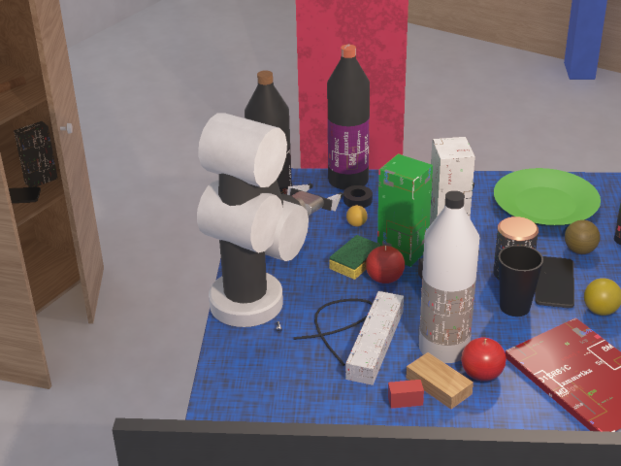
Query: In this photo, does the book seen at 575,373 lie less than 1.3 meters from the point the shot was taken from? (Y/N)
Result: N
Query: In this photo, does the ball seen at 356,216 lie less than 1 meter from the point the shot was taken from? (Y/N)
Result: N
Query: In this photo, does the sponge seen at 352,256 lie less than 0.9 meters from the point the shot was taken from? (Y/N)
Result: N
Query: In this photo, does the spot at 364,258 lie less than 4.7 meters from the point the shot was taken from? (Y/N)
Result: Y
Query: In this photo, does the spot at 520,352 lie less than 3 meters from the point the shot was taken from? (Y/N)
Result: Y
